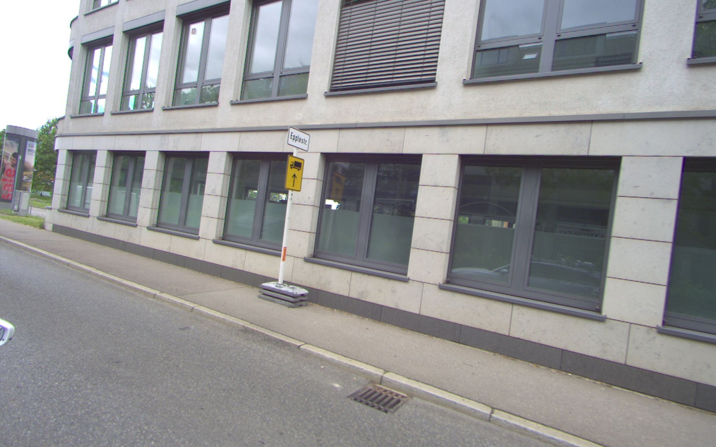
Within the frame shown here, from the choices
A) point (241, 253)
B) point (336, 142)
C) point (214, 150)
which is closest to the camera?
point (336, 142)

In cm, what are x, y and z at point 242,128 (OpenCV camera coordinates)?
(-260, -224, 814)

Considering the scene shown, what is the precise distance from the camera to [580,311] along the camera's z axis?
15.7ft

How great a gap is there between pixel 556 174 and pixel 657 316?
3256 mm

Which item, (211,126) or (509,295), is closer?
(509,295)

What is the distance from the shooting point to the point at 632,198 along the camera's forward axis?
180 inches

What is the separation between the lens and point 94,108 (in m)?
12.2

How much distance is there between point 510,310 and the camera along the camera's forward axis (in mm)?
5234

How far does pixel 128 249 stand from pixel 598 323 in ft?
36.1

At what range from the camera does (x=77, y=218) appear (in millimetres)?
11826

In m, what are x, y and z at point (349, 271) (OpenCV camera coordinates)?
(-0.17, 0.65, 6.59)

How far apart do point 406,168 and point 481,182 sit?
6.09 feet

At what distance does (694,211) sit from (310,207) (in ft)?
24.0

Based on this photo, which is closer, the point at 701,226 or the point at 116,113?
the point at 701,226

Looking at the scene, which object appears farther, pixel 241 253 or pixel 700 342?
pixel 241 253

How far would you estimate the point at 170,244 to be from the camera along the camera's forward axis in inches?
366

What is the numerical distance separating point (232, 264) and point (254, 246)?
2.23ft

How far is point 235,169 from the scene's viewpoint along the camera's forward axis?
8637 millimetres

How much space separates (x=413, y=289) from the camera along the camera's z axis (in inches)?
234

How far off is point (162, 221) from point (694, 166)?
10888 mm

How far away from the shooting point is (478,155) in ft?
18.6

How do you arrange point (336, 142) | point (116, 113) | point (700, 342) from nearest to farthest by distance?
1. point (700, 342)
2. point (336, 142)
3. point (116, 113)

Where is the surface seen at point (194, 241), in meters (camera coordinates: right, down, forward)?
(-3.95, 0.19, 8.81)
